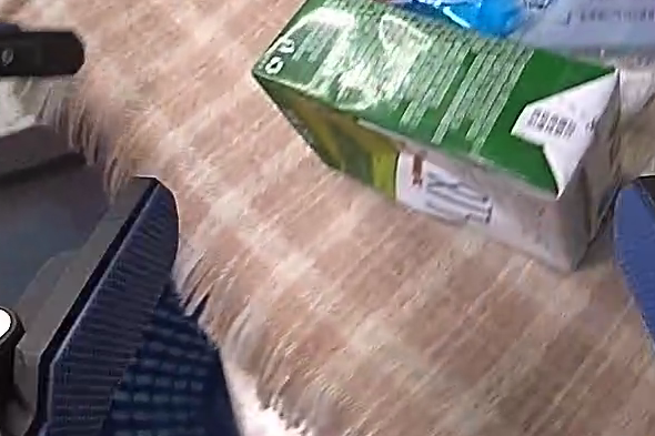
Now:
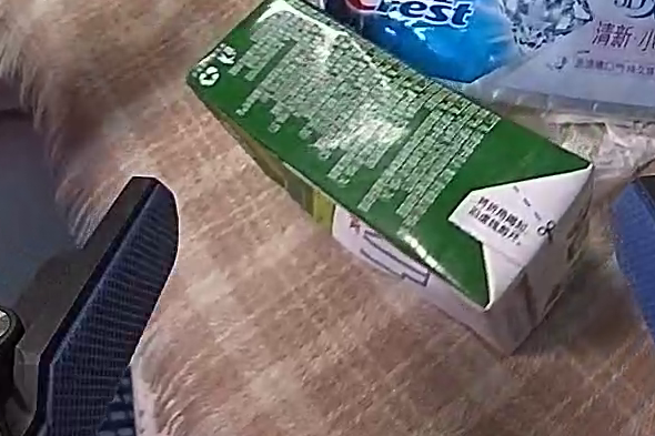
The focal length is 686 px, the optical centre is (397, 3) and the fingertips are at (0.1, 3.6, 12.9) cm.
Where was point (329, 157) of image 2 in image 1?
[398, 107]
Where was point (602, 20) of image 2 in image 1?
out of view
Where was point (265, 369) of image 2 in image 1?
[360, 324]
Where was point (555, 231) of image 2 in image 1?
[599, 128]
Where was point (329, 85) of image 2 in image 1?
[384, 52]
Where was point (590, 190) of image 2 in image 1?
[617, 103]
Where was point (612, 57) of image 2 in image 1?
[609, 6]
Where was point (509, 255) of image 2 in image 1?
[567, 150]
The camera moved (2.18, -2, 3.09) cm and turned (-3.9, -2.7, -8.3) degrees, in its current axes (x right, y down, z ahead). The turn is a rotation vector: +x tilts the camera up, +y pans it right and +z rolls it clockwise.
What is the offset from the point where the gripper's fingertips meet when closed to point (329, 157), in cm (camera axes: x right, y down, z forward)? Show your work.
Same point in image 1: (398, 107)
Lens distortion: small
With the camera's turn undone = (398, 107) rotated by (3.9, 2.7, 8.3) degrees = (419, 61)
Parallax in y = 61 - 157 = -96 px
Pixels from centre = 61 - 3 = 58 px
Depth = (focal length * move down - pixels from centre * move ahead) / parallax = (686 * (-2) - 58 * 3.09) / (-96) = (-1372 - 179.22) / (-96) = -1551.22 / (-96) = 16.2 cm
Right of the camera = (x - centre x) * depth / focal length = (329 - 397) * 16.2 / 686 = -1.6 cm
Down from the camera = (y - centre y) * depth / focal length = (157 - 3) * 16.2 / 686 = 3.6 cm
From the fingertips = (right, down, depth) - fingertips = (-1.6, 3.6, 16.2) - (0.1, 3.6, 12.9) = (-1.7, 0.0, 3.3) cm
Between the fingers? no
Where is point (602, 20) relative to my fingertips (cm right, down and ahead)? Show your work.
Same point in image 1: out of view, so can't triangulate
Estimated depth ~ 20.5 cm
Right of the camera ~ 6.3 cm
Down from the camera ~ 0.5 cm
From the fingertips = (right, down, depth) - fingertips = (6.3, 0.5, 20.5) - (0.1, 3.6, 12.9) = (6.2, -3.1, 7.6) cm
Between the fingers? no
